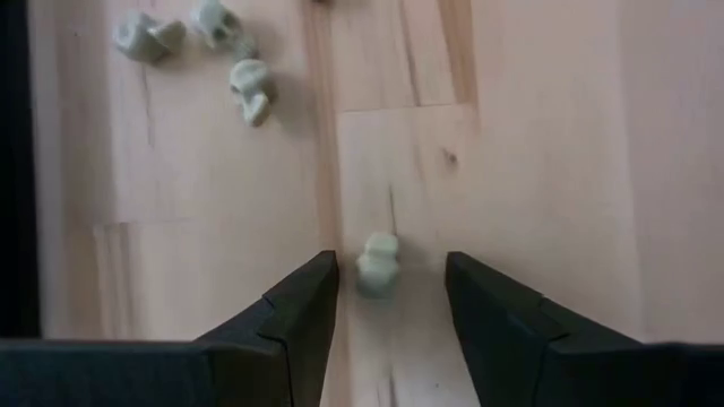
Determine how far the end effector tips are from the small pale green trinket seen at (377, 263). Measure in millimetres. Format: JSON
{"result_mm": 7}
